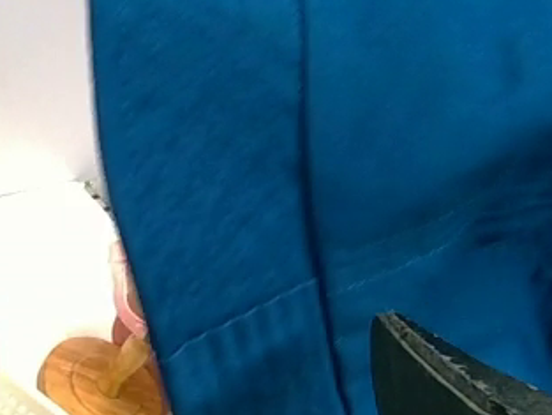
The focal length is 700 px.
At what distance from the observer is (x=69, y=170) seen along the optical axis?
107.2 centimetres

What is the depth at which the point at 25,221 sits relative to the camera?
948mm

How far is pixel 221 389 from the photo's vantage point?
0.471 ft

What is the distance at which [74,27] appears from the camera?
2.671ft

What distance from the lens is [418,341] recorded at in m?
0.123

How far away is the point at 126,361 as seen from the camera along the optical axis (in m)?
0.755

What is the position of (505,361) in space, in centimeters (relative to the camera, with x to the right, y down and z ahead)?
(6.0, 4.1, 18.8)

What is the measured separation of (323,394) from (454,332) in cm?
4.4

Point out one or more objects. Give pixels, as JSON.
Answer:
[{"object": "blue hat", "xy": [383, 165]}]

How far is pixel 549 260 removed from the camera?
199mm

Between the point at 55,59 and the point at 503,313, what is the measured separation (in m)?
0.752

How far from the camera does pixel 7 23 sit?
2.349 feet

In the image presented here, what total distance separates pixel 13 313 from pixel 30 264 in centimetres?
10.0

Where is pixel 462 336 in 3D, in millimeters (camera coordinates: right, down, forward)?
(48, 34, 184)
